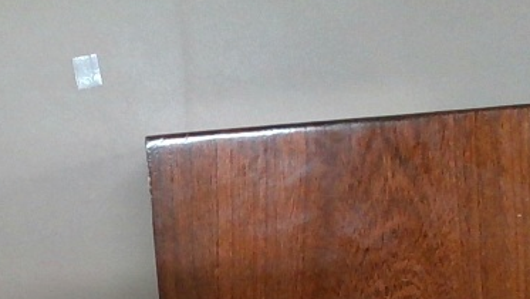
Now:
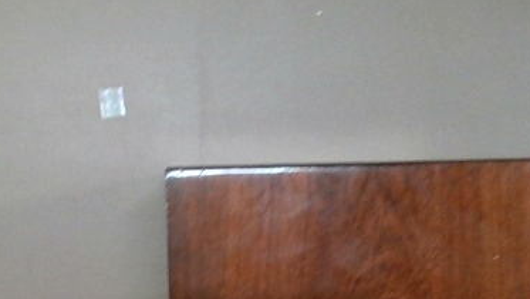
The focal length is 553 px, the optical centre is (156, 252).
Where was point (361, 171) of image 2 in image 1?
[365, 128]
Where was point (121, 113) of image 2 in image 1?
[98, 82]
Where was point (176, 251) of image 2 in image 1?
[163, 229]
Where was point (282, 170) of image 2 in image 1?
[275, 132]
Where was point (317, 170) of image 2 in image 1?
[315, 129]
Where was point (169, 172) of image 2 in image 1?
[150, 142]
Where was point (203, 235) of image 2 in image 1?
[192, 210]
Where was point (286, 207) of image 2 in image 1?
[283, 173]
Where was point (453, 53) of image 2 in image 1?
out of view
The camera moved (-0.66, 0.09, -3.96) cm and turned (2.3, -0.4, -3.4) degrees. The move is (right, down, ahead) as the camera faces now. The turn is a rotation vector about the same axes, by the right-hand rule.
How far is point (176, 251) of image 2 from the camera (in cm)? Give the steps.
In image 1: (163, 229)
Lens distortion: small
Corrected for the turn = (163, 229) rotated by (-2.3, 0.4, 3.4) degrees = (168, 252)
Disparity in x = 168 - 176 = -8 px, too small to triangulate
Depth ≈ 38.3 cm
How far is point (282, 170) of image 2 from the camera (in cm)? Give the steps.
In image 1: (275, 132)
Lens distortion: small
Corrected for the turn = (275, 132) rotated by (-2.3, 0.4, 3.4) degrees = (284, 162)
Disparity in y = 162 - 170 = -8 px, too small to triangulate
Depth ≈ 37.2 cm
